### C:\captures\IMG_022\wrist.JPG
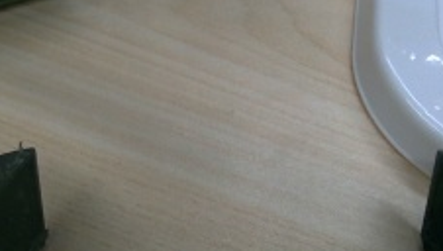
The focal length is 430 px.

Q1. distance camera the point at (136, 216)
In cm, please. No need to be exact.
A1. 10 cm

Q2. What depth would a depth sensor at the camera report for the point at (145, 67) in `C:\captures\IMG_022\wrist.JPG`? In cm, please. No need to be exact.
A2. 12 cm

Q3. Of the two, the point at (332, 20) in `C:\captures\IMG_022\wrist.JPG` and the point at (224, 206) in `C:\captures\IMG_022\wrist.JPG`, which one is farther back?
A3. the point at (332, 20) in `C:\captures\IMG_022\wrist.JPG`

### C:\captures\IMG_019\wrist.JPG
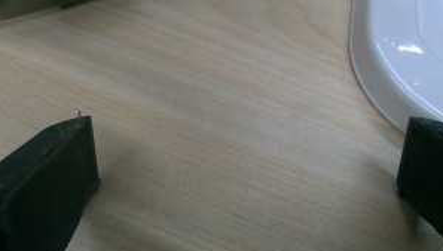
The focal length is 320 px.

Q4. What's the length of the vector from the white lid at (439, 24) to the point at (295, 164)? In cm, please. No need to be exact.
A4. 7 cm

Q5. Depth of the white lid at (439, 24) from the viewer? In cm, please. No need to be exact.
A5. 11 cm

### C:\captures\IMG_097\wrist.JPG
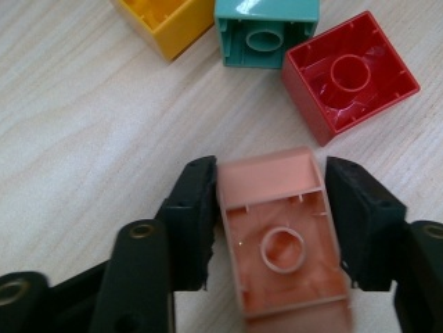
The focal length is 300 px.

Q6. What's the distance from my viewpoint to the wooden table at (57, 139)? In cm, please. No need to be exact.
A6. 12 cm

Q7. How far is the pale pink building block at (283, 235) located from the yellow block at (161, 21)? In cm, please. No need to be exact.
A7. 9 cm

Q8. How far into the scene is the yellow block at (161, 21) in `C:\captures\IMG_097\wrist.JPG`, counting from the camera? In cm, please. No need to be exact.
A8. 11 cm

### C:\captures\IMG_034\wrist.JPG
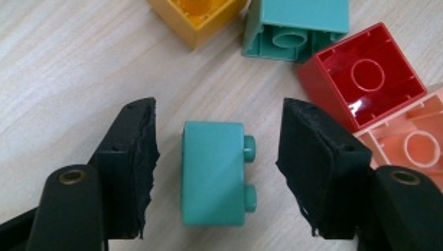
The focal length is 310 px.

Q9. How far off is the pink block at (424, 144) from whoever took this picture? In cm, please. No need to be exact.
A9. 12 cm

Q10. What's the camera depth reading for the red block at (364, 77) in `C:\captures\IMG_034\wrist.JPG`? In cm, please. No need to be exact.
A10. 13 cm

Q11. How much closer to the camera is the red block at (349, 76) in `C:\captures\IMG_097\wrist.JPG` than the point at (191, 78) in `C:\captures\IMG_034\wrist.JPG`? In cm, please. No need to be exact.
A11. 4 cm

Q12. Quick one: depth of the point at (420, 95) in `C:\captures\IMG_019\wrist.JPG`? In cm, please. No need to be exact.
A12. 10 cm

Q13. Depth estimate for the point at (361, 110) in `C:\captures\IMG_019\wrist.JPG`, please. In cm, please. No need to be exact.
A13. 11 cm

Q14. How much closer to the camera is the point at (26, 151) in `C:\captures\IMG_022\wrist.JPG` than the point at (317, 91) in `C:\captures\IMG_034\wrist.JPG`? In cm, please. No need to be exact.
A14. 5 cm

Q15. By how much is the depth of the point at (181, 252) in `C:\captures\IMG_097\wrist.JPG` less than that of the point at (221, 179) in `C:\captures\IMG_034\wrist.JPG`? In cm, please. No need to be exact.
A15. 4 cm

